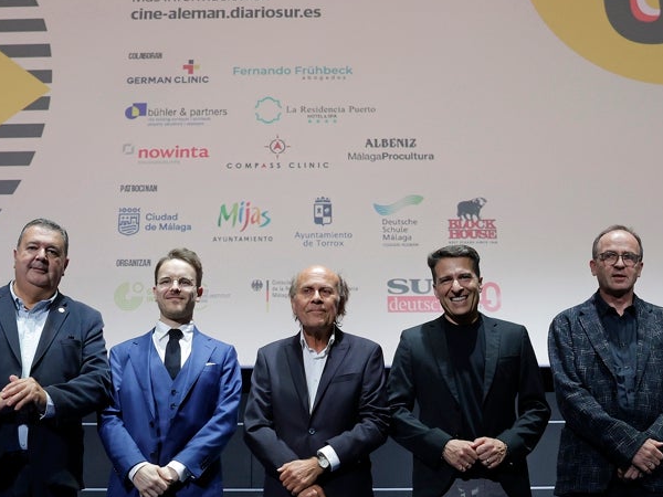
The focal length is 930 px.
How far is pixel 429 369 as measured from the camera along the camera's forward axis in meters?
2.98

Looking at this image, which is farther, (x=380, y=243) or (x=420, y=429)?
(x=380, y=243)

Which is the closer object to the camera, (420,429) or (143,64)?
(420,429)

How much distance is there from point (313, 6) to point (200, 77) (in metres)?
0.69

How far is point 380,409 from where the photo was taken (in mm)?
2955

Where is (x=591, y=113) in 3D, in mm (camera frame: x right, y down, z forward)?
(1276, -658, 4677)

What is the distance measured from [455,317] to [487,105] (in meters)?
1.91

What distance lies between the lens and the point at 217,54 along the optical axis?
15.5ft

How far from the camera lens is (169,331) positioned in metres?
3.12

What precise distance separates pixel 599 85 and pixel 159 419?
2903mm

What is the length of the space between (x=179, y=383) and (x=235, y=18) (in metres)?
2.40

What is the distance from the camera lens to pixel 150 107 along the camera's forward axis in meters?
4.64

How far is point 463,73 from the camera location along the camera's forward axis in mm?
4720

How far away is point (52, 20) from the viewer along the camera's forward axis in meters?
4.81

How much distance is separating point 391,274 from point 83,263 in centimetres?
147

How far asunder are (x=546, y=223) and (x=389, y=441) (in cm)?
144

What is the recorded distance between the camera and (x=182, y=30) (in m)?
4.78

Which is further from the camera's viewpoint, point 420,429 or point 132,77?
point 132,77

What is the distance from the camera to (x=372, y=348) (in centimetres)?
302

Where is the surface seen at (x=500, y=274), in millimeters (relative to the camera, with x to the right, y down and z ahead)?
(796, 126, 4422)

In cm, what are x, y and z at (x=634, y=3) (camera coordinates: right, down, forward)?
(153, -123, 488)
